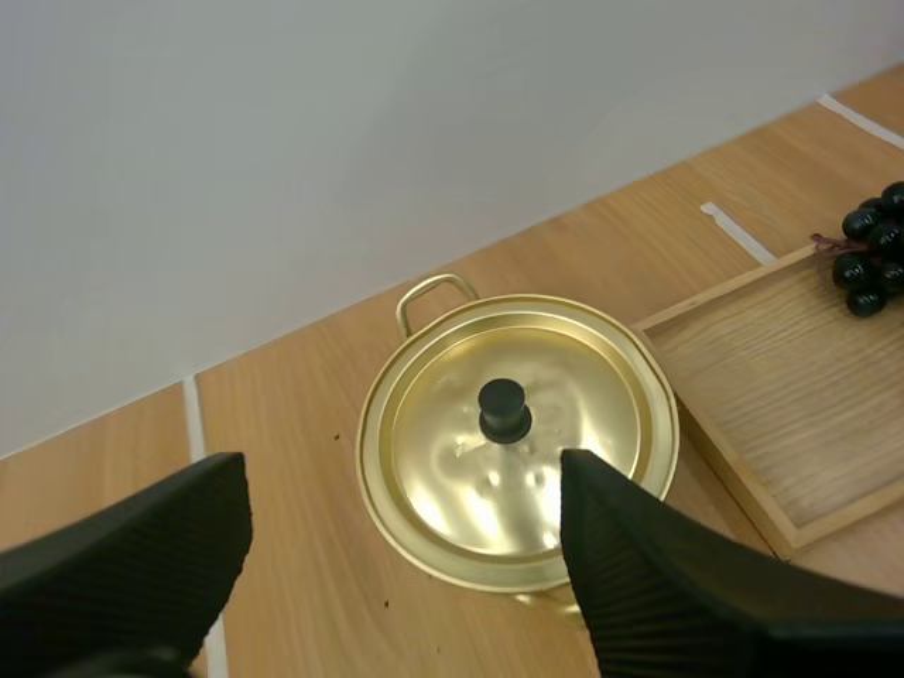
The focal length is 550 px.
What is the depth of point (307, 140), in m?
0.352
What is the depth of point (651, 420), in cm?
27.6
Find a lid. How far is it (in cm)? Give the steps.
Location: (565, 410)
Endpoints: (390, 543), (633, 333)
Span in pixels = √((633 - 390)² + (543 - 333)²) = 321 px
Actual span ≈ 16.9 cm
Distance = focal length · actual span / span in pixels = 550 · 16.9 / 321 = 29.0 cm
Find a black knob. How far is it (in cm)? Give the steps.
Location: (504, 410)
Endpoints: (503, 378), (506, 443)
Span in pixels = √((506 - 503)² + (443 - 378)²) = 65 px
Actual span ≈ 3.4 cm
Distance = focal length · actual span / span in pixels = 550 · 3.4 / 65 = 28.8 cm
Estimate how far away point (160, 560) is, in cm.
8.6
